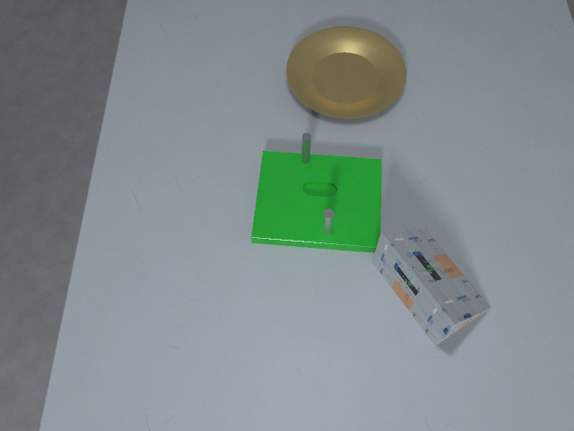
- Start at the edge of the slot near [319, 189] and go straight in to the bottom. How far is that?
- 0.3 inches
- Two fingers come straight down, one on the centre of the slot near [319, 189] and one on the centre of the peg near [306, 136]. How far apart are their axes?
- 1.8 inches
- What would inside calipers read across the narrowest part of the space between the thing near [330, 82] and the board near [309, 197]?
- 2.3 inches
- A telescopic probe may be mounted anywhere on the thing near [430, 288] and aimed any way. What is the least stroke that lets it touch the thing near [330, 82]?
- 6.8 inches
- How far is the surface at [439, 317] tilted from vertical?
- 0°
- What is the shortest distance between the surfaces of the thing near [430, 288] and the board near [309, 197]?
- 0.2 inches
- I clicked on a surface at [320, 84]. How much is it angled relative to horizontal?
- 0°
